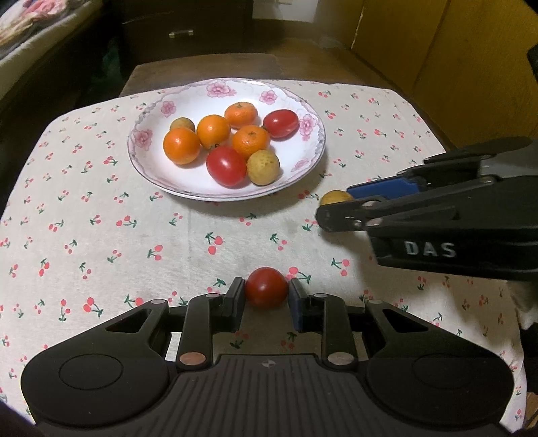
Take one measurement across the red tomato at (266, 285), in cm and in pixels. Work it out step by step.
Actual span ≈ 2.6 cm
Endpoints: (266, 267), (266, 308)
Span in the image = 308 - 267 = 41 px
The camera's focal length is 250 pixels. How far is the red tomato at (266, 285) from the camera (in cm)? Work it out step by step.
Depth = focal length · actual span / span in the image = 250 · 2.6 / 41 = 15.9 cm
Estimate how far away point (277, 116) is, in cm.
23.6
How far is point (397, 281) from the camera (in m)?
0.193
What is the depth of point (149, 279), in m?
0.172
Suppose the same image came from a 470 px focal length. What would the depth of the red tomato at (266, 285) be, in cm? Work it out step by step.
Depth = focal length · actual span / span in the image = 470 · 2.6 / 41 = 29.8 cm
